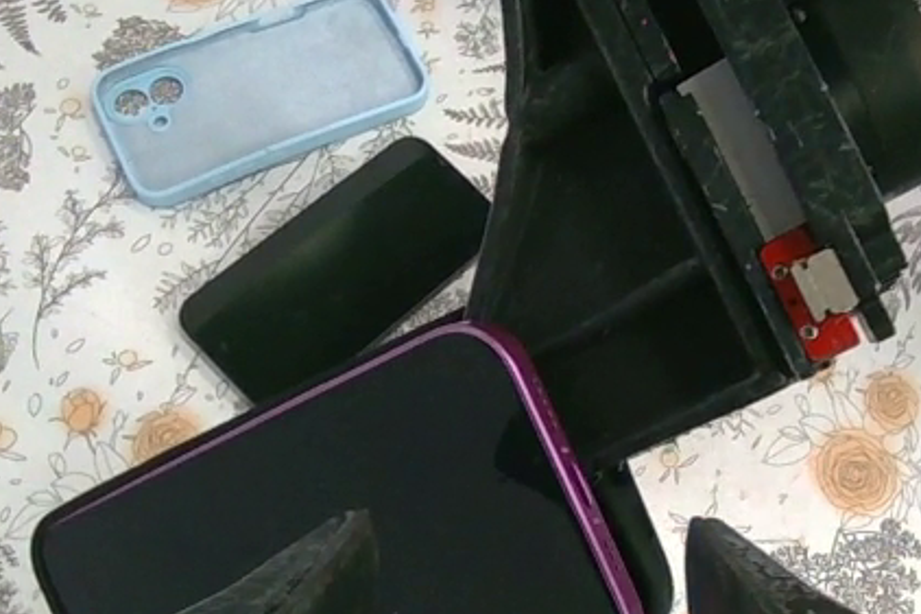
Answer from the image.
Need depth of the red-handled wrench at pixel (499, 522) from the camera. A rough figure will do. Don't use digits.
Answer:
No red-handled wrench in view
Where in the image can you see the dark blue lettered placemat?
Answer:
Not visible
Give the pixel coordinates of a light blue case.
Answer:
(260, 95)
